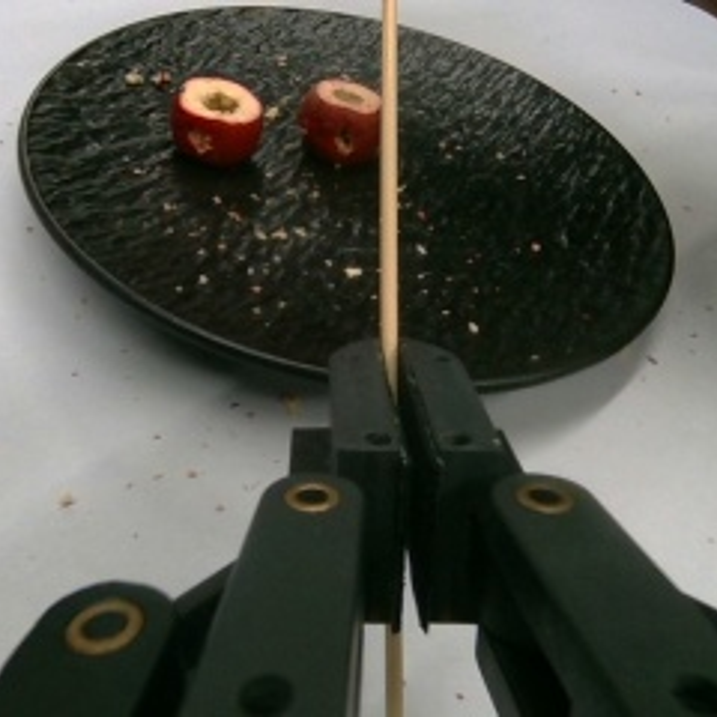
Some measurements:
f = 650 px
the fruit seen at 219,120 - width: 2.8 centimetres
